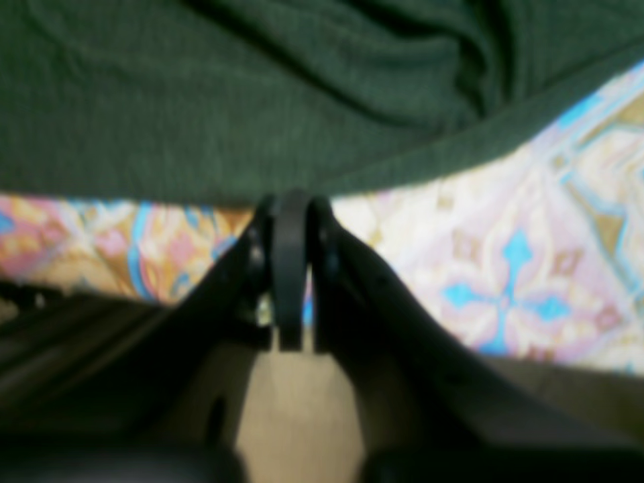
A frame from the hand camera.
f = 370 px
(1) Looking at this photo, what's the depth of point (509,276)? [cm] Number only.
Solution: 16.6
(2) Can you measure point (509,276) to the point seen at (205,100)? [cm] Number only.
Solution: 15.1
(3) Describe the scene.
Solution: A dark gripper reaches up from the bottom of a blurry view toward a large piece of dark green fabric. The fabric is partly folded and lies on a light surface with a colourful floral pattern. A plain brownish area is visible below the edge of that surface.
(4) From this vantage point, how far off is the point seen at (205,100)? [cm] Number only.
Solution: 14.9
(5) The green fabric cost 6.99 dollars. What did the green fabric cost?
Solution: 6.99 dollars
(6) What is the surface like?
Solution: It is a light surface with a colourful floral pattern in blue, pink and orange.
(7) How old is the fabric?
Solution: The photo doesn't show how old the fabric is.
